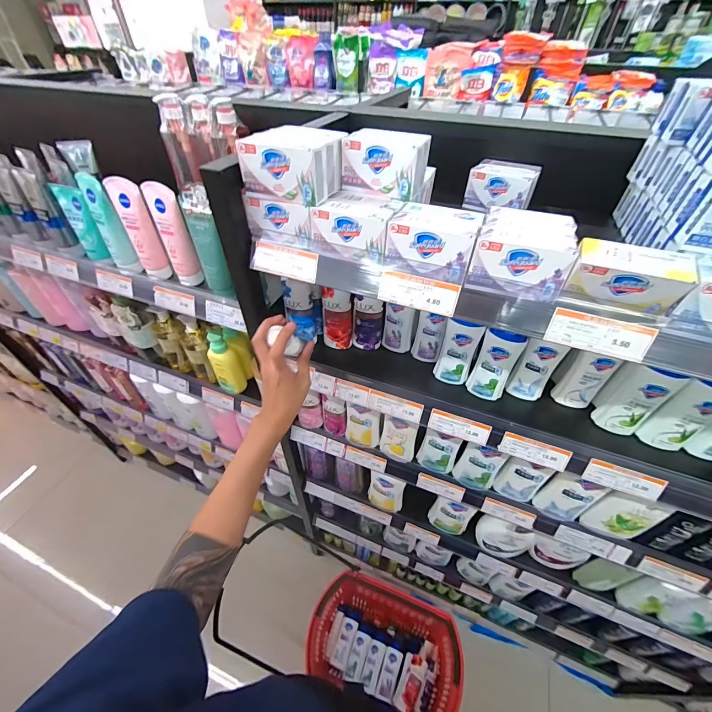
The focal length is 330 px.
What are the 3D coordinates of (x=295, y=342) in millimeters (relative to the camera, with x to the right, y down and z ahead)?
(-86, -19, 465)

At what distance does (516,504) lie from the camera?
0.650m

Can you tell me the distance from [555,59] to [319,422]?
2314 mm

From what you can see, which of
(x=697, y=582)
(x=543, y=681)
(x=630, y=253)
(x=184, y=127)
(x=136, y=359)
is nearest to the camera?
(x=630, y=253)

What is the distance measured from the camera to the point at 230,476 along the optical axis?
44.6 centimetres

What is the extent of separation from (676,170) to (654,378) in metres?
0.269

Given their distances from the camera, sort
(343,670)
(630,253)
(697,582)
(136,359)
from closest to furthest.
1. (630,253)
2. (697,582)
3. (136,359)
4. (343,670)

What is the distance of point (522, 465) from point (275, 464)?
2.444 ft

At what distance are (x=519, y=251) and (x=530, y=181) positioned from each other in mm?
260

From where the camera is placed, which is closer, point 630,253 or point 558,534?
point 630,253

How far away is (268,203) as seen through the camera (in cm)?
41.5

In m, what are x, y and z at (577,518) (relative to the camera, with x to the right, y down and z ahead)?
(0.422, 0.309, 0.618)

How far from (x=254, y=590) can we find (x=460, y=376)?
4.912ft

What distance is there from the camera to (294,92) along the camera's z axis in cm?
103.1

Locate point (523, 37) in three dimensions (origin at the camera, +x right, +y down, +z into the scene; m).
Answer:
(0.911, -1.737, 1.772)

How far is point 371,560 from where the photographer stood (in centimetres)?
137.5

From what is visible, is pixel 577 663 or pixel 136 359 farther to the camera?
pixel 577 663

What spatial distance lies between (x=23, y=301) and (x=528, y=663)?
2.169 meters

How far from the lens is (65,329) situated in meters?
1.009

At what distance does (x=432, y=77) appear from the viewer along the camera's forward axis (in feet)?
6.165

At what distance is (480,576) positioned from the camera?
1.041 m

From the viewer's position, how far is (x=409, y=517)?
0.907 metres

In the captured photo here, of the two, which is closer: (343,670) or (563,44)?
(343,670)
